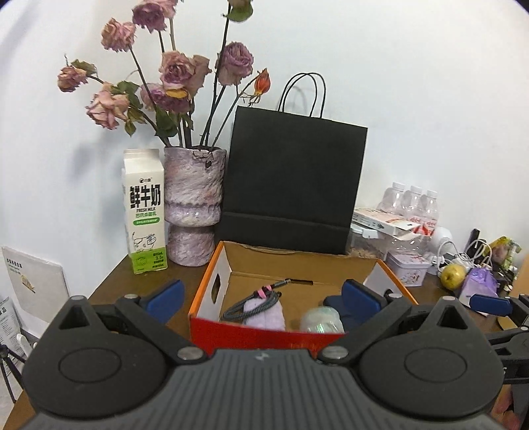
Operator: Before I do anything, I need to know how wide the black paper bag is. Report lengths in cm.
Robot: approximately 24.8 centimetres
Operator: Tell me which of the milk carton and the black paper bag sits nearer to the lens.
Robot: the milk carton
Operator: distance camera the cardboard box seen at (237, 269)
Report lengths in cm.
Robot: approximately 48.2 centimetres
